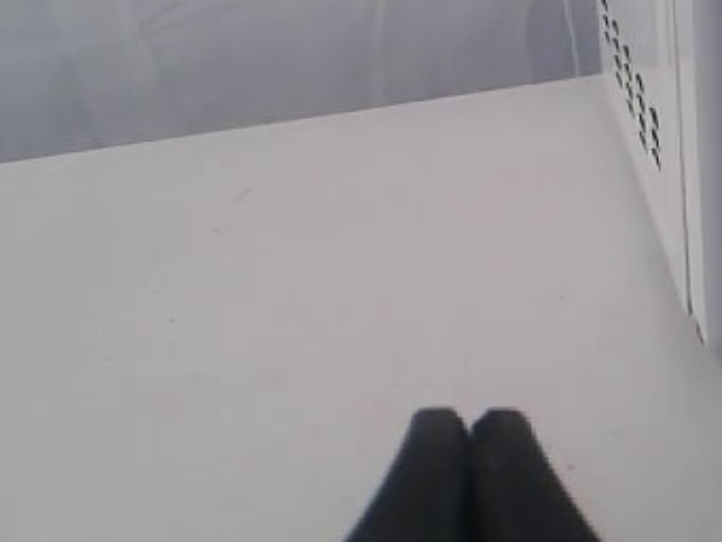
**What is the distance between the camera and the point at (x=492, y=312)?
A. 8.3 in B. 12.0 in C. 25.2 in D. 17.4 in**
D

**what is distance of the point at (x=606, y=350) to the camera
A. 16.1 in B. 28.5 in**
A

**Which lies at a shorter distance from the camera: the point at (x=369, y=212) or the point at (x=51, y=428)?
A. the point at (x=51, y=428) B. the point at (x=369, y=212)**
A

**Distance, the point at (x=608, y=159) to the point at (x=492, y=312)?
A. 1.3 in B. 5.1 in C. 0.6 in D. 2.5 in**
B

